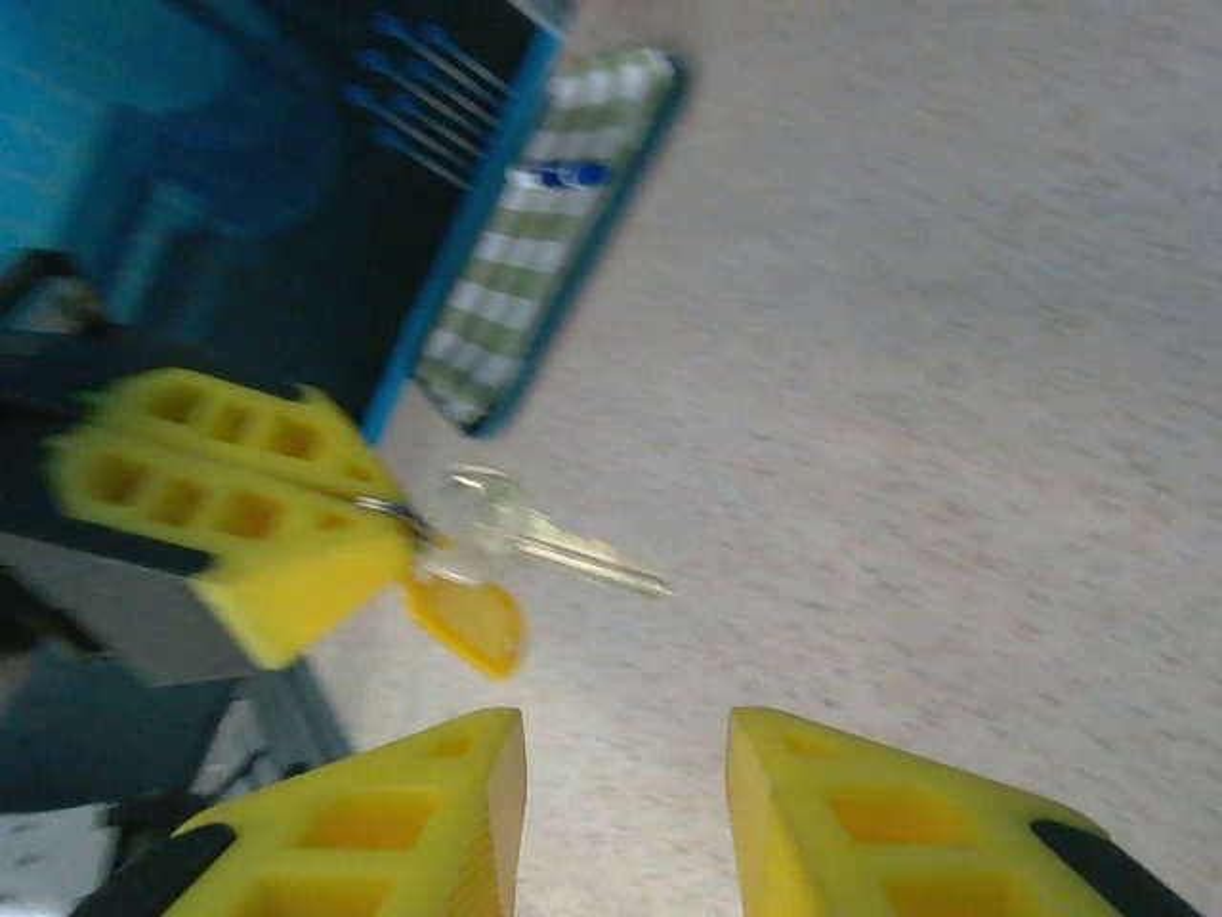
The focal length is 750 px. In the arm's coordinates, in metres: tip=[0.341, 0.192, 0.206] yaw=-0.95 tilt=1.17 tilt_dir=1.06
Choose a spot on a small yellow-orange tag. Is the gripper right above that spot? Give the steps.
Small yellow-orange tag: pixel (468, 621)
Going straight down, the gripper lands at: (1113, 828)
Offset right in the picture ≈ -0.070 m
Offset up in the picture ≈ 0.038 m
Picture right, in the arm's axes = (cos(yaw), sin(yaw)) = (cos(-0.95), sin(-0.95)) = (0.582, -0.813)
Picture up, in the arm's axes = (-sin(yaw), cos(yaw)) = (0.813, 0.582)
Move = offset right × picture right + offset up × picture up = -0.070 × (0.582, -0.813) + 0.038 × (0.813, 0.582) = (-0.010, 0.079) m
New position = tip + move = (0.341, 0.192) + (-0.010, 0.079) = (0.331, 0.271) m
Length of the move = √((-0.010)² + 0.079²) = 0.080 m
Lined up (within 0.02 m)? 0.080 ≥ 0.02, so no
